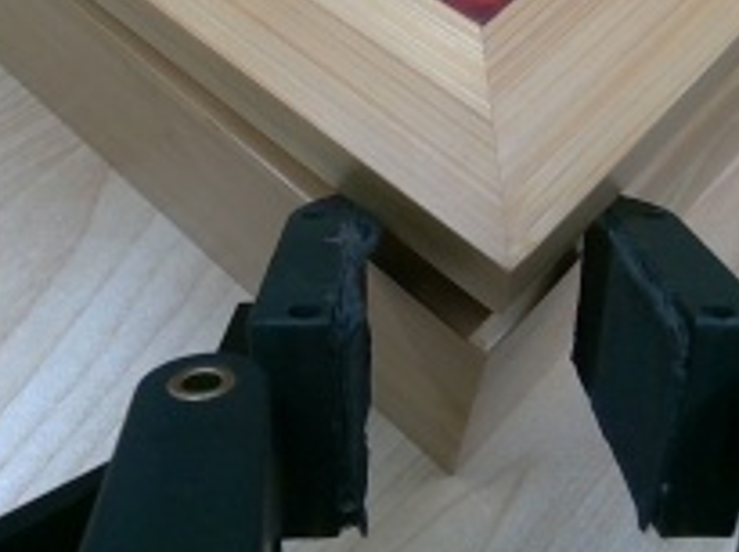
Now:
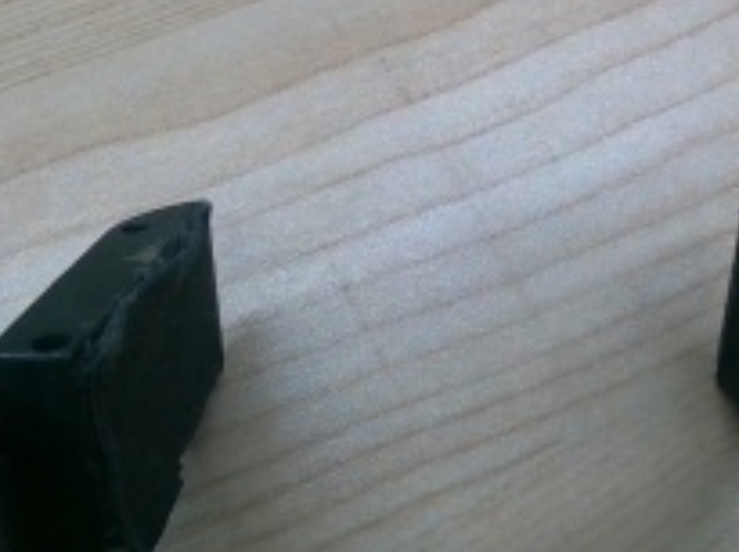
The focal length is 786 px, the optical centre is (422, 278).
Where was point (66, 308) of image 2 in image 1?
on the gripper
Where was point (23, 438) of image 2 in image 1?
on the gripper
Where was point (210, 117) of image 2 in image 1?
out of view
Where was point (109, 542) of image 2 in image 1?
on the gripper
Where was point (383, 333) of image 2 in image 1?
out of view
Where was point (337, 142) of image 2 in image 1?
out of view
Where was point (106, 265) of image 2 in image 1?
on the gripper
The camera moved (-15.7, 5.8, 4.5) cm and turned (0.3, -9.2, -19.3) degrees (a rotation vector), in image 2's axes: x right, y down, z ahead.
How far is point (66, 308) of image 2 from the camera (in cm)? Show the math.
In image 1: it moves with the camera, so can't triangulate
Depth by eye ~ 6.7 cm
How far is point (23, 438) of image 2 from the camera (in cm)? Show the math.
In image 1: it moves with the camera, so can't triangulate
Depth by eye ~ 6.1 cm
